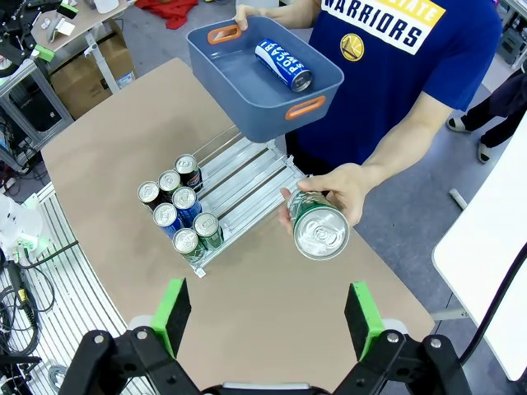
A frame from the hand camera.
Q: Tell me the width of the green can at pixel (207,228) in the real world.
A: It's about 4.6cm across.
Q: Checking: how far is the blue-grey bin at pixel (266,110) from my camera right now?
A: It's 43.4cm away.
Q: Checking: how far is the blue can at pixel (281,62) from my camera right now?
A: I'd say 53.7cm.
